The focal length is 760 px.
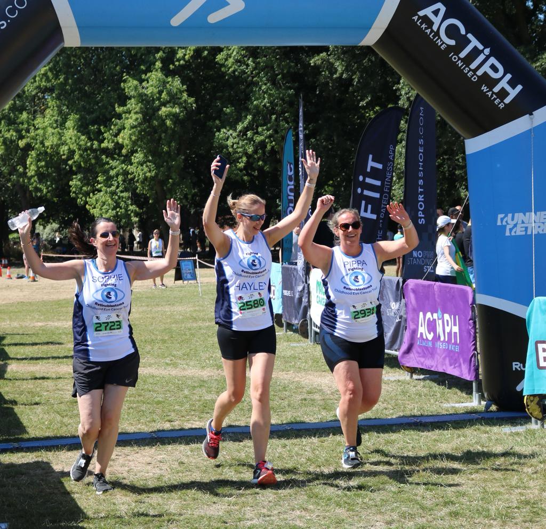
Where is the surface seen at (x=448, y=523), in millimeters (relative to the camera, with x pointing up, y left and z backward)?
(-1574, -1063, -4617)

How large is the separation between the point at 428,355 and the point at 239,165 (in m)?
26.5

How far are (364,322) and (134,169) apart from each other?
108ft

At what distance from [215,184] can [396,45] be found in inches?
102

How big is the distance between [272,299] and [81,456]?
9634 mm

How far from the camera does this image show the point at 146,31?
6.52m

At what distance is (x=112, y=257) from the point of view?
214 inches

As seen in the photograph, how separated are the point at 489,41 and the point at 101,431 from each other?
16.0 ft

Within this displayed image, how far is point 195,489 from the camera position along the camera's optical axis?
17.9ft

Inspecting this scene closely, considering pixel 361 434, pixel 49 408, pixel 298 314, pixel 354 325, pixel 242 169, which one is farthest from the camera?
pixel 242 169

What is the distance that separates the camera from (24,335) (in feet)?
48.2

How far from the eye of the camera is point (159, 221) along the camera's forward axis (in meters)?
43.0

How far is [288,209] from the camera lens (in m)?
14.5

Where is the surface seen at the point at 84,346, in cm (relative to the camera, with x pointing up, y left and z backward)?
(-57, 131, -528)

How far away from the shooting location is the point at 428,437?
675 cm

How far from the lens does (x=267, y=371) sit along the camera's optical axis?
5.52 metres

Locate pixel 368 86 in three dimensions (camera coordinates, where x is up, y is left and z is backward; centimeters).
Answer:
(672, -360, -2875)

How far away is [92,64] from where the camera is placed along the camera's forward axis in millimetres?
41812

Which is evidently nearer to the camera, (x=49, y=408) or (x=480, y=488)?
(x=480, y=488)

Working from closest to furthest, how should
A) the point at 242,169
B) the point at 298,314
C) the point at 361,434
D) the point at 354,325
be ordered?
the point at 354,325, the point at 361,434, the point at 298,314, the point at 242,169

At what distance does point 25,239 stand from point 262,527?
2.49m

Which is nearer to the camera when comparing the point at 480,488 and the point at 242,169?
the point at 480,488

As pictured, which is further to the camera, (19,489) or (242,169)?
(242,169)
